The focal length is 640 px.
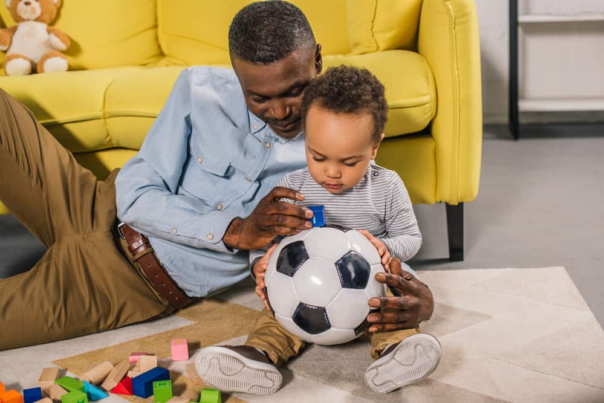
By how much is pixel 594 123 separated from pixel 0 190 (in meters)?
3.08

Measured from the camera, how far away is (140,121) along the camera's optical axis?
1918mm

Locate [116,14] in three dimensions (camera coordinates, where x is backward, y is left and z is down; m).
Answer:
(-2.58, 0.74, -0.75)

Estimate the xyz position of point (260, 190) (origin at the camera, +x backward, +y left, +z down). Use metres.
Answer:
(-1.55, 0.10, -0.03)

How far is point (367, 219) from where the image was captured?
1413 millimetres

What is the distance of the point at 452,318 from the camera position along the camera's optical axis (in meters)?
1.56

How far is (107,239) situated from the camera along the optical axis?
156cm

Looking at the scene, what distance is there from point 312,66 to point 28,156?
749mm

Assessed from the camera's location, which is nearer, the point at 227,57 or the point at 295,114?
the point at 295,114

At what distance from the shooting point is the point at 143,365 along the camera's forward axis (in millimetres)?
1354

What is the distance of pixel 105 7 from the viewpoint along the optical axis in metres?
2.56

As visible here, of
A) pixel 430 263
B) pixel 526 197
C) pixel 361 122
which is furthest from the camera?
pixel 526 197

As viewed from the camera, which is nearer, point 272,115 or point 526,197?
point 272,115

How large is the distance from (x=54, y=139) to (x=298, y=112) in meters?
0.69

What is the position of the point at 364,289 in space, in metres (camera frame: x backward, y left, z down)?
(-1.22, -0.12, 0.17)

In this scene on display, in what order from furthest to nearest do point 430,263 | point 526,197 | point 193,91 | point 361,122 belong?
point 526,197 > point 430,263 > point 193,91 > point 361,122

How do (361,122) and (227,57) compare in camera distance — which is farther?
(227,57)

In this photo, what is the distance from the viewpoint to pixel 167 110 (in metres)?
1.56

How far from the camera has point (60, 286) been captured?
4.95ft

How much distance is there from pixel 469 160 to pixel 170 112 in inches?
33.2

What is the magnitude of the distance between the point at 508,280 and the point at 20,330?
4.11ft

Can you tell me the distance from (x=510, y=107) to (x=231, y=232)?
2333mm

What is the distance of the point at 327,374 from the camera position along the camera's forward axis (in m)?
1.34
